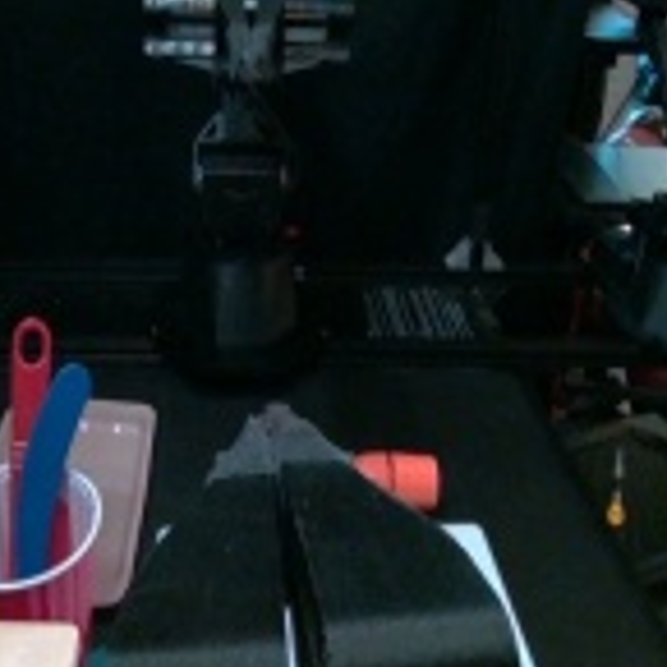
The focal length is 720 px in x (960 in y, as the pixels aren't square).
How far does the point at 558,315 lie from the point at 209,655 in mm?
831

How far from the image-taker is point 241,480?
0.112 metres

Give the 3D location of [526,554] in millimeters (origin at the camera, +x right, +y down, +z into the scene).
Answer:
(142, 123, 550)

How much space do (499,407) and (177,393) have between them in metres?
0.299

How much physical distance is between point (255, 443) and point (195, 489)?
462mm

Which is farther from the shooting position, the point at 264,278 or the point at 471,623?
the point at 264,278

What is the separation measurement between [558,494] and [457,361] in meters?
0.165

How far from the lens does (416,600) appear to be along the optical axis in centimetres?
8.2

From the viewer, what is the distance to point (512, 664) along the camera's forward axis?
75 millimetres

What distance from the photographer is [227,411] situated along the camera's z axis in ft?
2.127

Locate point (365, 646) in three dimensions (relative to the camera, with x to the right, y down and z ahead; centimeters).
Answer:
(0.3, 2.5, 7.6)

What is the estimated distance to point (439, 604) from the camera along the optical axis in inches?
3.18

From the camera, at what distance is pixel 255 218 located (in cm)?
66.5

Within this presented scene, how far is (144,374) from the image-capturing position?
67.9 centimetres

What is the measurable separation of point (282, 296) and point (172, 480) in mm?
183

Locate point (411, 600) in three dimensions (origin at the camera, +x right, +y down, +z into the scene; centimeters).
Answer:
(0.9, 2.3, 8.2)

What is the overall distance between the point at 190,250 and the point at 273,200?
0.345 feet

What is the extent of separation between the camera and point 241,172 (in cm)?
64.5

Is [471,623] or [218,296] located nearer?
[471,623]

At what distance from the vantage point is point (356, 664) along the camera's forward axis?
0.252 feet
